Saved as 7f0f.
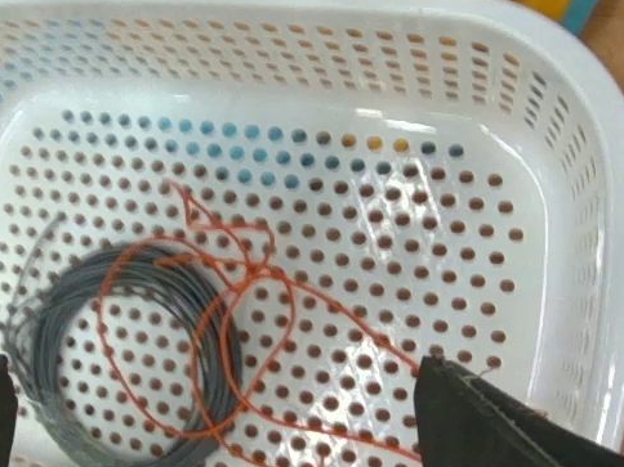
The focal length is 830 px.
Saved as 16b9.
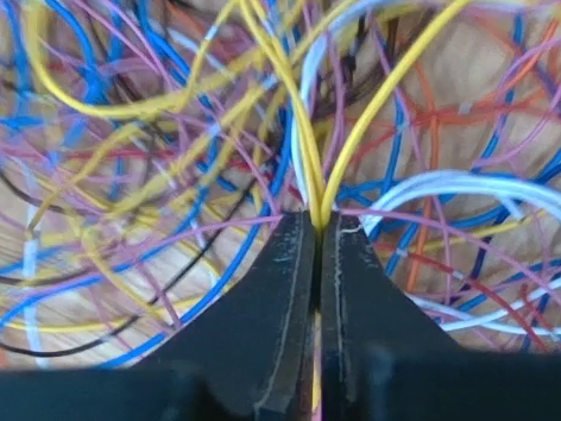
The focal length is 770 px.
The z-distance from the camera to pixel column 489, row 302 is 0.208 metres.
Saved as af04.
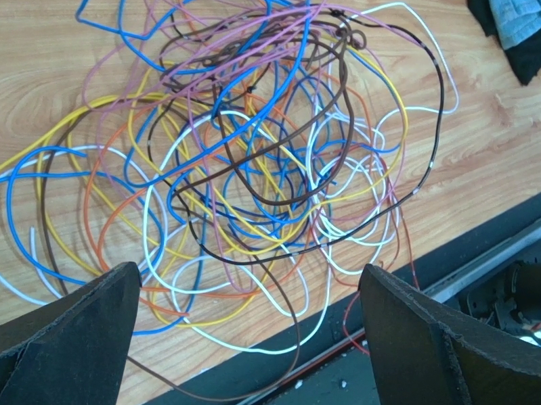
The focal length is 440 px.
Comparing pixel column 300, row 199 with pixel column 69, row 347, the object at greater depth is pixel column 300, row 199.
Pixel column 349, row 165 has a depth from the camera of 0.367 metres.
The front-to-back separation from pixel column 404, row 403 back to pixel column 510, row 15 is 0.422 metres.
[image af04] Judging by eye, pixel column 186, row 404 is 0.264 metres from the camera.
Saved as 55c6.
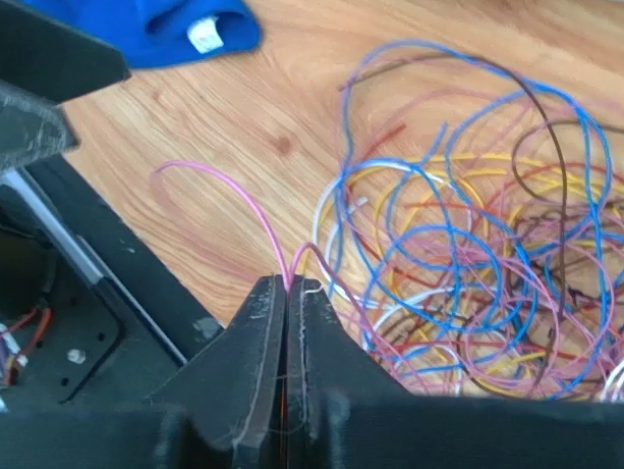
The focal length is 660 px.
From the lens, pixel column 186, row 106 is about 0.493 metres away.
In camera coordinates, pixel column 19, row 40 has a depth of 0.253 metres.
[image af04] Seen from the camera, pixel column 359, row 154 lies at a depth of 0.382 metres.
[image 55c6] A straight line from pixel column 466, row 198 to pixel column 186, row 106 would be 0.231 metres long.
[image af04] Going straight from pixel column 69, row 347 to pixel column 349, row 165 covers 0.304 metres.
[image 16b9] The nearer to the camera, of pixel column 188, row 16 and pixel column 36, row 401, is pixel column 36, row 401.
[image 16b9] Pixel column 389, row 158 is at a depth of 0.210 metres.
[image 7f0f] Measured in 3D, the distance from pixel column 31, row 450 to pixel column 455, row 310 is 0.226 metres.
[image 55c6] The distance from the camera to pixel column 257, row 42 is 0.476 metres.
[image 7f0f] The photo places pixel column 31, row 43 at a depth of 0.390 metres.
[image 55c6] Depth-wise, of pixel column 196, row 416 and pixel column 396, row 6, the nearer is pixel column 196, row 416.
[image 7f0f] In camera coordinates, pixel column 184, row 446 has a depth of 0.381 metres.
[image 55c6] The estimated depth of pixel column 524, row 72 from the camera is 0.389 metres.
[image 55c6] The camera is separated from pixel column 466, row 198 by 0.375 metres.
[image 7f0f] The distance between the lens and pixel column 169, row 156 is 0.409 metres.
